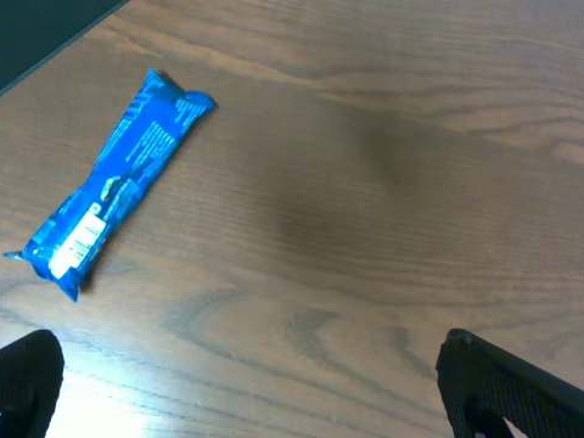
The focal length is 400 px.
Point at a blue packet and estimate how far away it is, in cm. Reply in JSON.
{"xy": [60, 251], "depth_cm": 26.6}
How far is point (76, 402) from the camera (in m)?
0.28
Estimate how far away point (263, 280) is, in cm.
30.9
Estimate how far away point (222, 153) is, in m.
0.33
